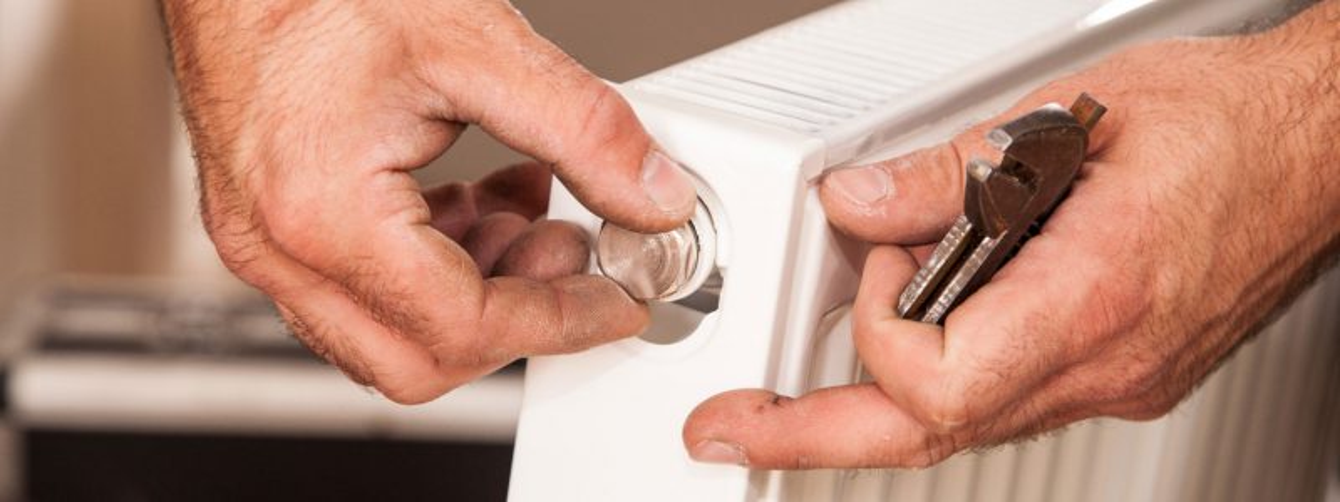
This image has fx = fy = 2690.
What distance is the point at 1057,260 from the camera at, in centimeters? Close to 66.5 cm.
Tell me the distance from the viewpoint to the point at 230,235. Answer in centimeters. Close to 70.5 cm.
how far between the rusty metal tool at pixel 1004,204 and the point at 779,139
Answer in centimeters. Straight line: 5.6 cm.
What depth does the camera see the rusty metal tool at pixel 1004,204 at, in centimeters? It's about 63.8 cm away.
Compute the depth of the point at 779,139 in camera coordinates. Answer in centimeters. The point at 779,139 sits about 65.0 cm away.
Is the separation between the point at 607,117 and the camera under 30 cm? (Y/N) N
